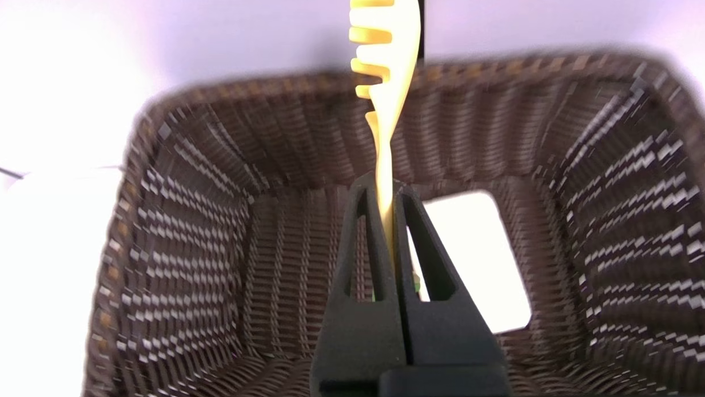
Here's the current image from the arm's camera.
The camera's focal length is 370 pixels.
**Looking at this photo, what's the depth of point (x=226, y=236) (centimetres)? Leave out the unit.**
27.2

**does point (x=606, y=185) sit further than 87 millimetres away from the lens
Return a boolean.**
True

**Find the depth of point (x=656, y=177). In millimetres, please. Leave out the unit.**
182

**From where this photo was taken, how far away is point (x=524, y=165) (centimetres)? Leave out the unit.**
26.2

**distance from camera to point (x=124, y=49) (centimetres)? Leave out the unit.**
20.7

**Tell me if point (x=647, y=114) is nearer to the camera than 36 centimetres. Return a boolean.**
True

